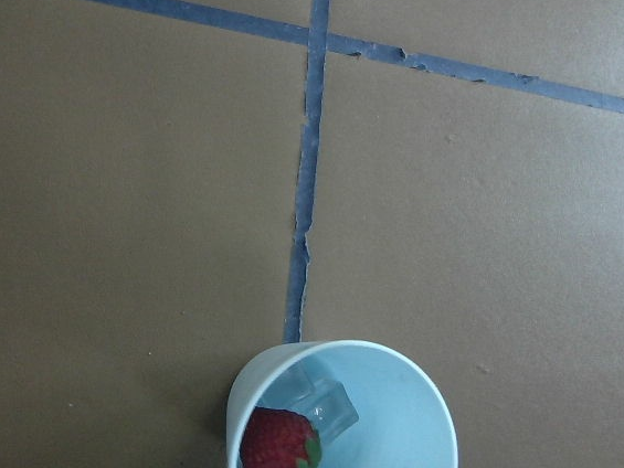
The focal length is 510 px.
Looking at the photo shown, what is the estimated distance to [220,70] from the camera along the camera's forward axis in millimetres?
248

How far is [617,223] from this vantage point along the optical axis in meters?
0.311

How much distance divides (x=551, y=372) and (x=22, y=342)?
0.872 feet

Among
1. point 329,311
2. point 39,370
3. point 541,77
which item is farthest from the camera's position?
point 541,77

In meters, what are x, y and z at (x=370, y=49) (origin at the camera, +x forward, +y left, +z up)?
(0.273, -0.031, 0.098)

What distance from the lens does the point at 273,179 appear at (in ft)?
0.823

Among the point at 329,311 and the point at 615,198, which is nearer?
the point at 329,311

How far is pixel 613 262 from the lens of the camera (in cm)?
30.7

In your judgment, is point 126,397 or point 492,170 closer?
point 126,397

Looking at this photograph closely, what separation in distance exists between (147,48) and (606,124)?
26.9cm

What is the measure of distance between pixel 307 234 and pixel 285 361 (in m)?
0.087

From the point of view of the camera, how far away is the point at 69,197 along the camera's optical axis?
22.3cm

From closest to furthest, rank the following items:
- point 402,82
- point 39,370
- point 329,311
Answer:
point 39,370
point 329,311
point 402,82

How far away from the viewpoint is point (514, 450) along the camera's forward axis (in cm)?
27.6

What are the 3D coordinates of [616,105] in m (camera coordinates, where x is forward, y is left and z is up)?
(0.318, -0.187, 0.079)

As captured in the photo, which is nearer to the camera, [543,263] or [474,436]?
[474,436]

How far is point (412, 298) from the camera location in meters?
0.267

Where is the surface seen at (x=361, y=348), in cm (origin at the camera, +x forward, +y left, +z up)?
(17.6, -1.7, -3.9)

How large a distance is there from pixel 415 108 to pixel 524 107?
0.229ft

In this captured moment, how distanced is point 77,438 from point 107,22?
18.6 cm

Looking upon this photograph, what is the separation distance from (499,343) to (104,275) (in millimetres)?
204

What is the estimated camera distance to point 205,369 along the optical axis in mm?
233

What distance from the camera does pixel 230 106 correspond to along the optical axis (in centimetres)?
24.8
